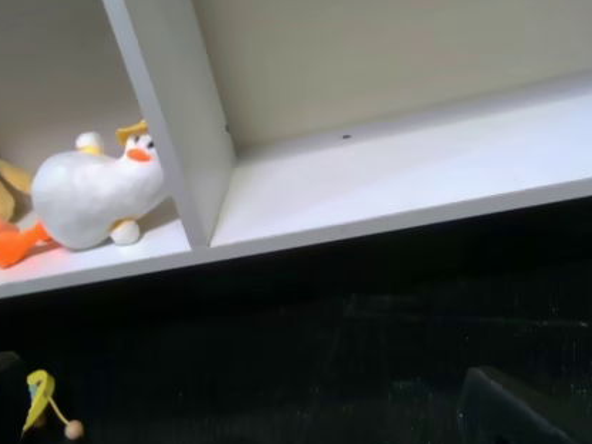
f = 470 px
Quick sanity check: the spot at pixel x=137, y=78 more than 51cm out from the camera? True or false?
False
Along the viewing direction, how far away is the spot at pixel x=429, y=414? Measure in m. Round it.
0.28m
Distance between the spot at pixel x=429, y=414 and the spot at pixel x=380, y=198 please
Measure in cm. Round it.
14cm
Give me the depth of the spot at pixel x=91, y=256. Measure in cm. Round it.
34cm
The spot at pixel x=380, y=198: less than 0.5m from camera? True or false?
True
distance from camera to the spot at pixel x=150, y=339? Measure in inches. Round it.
15in
